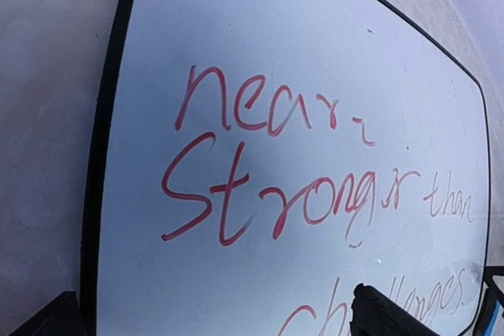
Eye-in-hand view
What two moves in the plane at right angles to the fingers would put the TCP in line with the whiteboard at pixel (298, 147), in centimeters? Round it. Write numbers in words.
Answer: Four centimetres right / two centimetres up.
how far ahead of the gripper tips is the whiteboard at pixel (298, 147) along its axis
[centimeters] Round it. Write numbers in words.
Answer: Seven centimetres.
